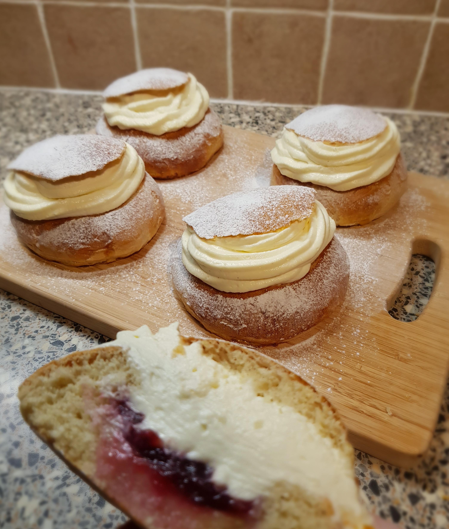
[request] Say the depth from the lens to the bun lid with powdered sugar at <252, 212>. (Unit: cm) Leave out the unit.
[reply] 35.5
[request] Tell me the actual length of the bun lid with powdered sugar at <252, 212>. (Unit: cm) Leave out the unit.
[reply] 6.8
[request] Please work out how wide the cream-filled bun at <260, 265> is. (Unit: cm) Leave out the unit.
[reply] 8.9
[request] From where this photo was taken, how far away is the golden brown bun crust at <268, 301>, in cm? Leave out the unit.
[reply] 34.7
